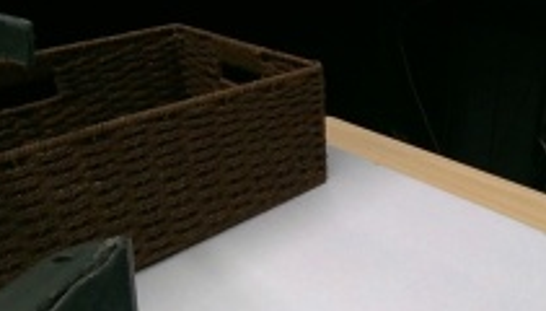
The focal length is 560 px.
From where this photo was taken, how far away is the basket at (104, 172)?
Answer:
0.419 meters
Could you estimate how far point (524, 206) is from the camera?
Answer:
0.522 meters
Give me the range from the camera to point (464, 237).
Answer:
0.458 meters
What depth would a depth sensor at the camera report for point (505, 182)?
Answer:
0.561 meters
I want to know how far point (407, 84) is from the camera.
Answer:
1.503 meters
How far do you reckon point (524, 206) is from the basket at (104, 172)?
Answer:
0.378 meters
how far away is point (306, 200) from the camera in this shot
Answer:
0.541 meters
